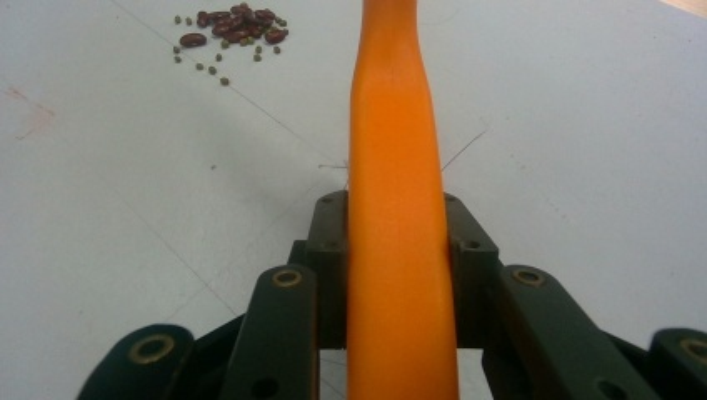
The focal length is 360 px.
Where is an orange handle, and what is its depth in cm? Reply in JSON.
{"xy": [401, 342], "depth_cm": 7.2}
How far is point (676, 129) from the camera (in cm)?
22.9
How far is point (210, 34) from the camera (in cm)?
25.8
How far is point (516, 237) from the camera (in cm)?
18.9
